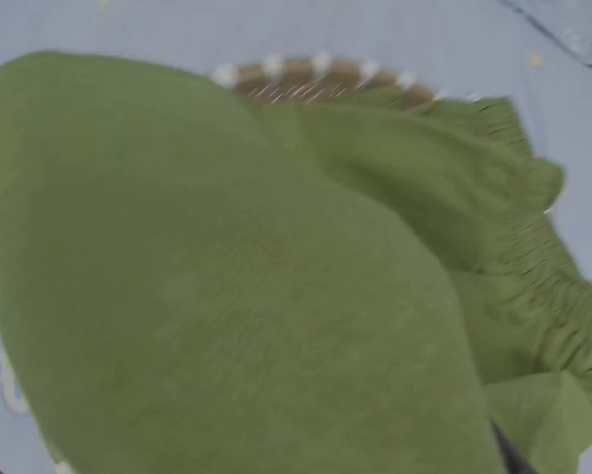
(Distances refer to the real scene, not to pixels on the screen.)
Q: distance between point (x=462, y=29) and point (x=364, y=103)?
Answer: Approximately 274 mm.
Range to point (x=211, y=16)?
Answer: Approximately 241 mm.
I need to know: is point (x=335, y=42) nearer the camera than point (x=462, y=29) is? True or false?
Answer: True.
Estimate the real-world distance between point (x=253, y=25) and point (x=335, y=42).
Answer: Approximately 73 mm.
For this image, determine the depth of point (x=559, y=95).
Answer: Approximately 319 mm.
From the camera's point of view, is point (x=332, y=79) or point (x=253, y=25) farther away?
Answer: Point (x=253, y=25).
